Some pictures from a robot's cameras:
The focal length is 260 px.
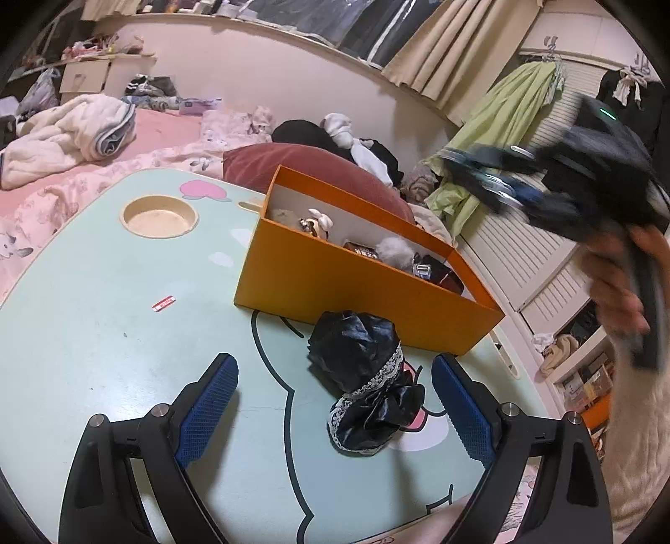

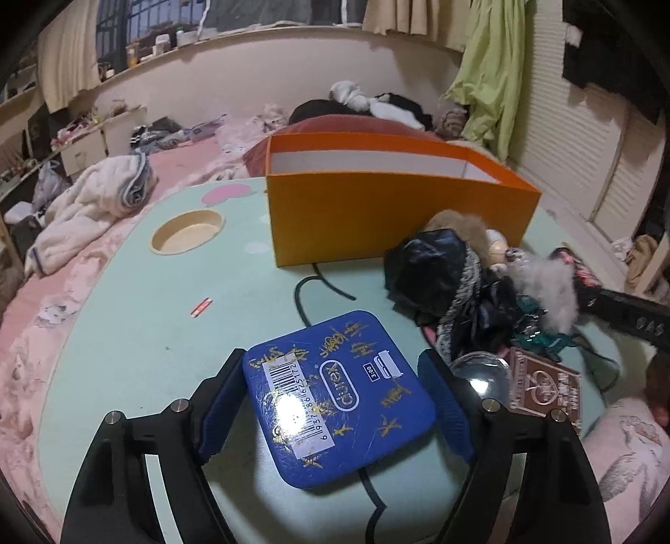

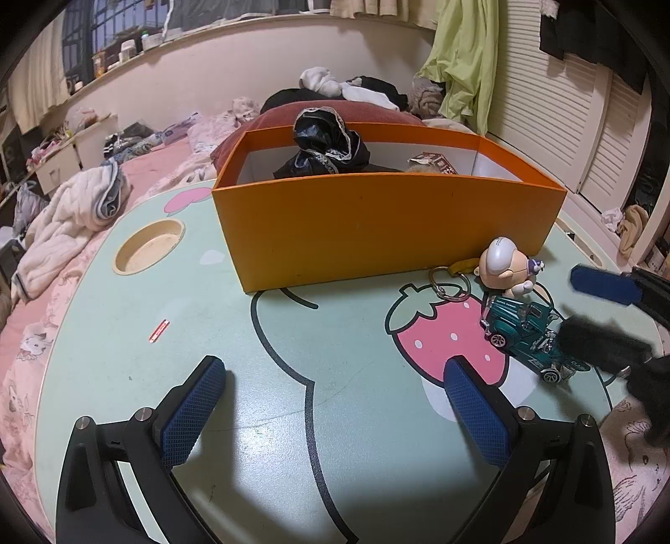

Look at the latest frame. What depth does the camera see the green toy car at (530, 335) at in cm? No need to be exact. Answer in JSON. {"estimate_cm": 10}
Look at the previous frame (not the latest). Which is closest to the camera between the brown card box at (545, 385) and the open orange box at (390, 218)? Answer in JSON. {"estimate": "brown card box"}
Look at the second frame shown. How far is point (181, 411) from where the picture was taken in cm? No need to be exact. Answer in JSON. {"estimate_cm": 7}
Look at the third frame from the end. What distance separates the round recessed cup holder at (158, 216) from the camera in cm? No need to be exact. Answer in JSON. {"estimate_cm": 20}
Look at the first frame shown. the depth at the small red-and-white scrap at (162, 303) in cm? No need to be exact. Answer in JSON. {"estimate_cm": 14}
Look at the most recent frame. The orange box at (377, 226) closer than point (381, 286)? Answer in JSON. {"estimate": true}
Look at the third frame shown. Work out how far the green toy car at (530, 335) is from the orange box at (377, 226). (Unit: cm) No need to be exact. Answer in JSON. {"estimate_cm": 10}
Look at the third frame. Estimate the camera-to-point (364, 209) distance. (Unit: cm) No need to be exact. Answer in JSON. {"estimate_cm": 12}
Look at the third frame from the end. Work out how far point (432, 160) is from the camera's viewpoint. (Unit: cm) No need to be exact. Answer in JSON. {"estimate_cm": 106}
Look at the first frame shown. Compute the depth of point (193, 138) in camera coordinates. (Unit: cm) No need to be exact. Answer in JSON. {"estimate_cm": 76}
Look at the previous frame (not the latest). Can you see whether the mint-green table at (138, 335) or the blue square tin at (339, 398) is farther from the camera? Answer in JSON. {"estimate": "mint-green table"}
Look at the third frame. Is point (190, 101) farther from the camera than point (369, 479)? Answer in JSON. {"estimate": true}
